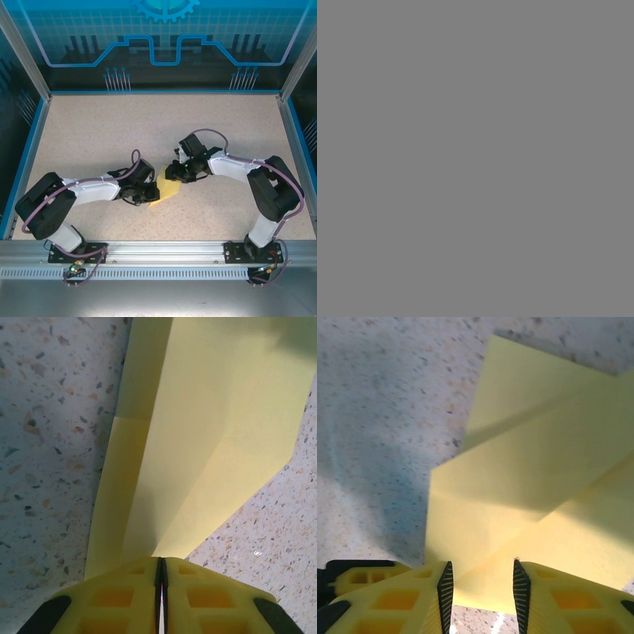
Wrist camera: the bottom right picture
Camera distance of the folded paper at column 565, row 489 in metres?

0.105 m

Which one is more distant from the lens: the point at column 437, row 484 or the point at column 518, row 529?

the point at column 437, row 484

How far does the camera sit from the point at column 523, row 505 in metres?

0.114 m

